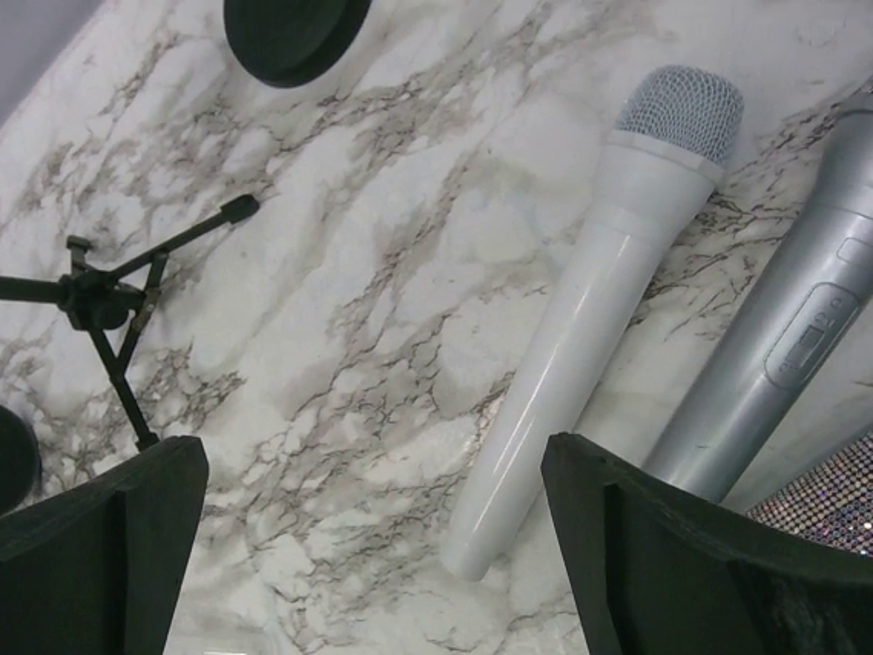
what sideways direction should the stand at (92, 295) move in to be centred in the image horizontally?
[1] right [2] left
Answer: [1]
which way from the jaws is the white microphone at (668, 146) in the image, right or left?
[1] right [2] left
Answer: [1]
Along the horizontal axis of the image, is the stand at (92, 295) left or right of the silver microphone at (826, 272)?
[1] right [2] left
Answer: [2]
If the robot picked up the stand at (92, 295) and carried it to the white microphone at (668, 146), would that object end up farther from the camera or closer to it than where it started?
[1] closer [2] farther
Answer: [1]
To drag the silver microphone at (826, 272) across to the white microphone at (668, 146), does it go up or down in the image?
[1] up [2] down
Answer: [1]
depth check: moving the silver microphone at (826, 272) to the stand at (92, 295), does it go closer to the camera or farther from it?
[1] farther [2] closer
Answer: [1]
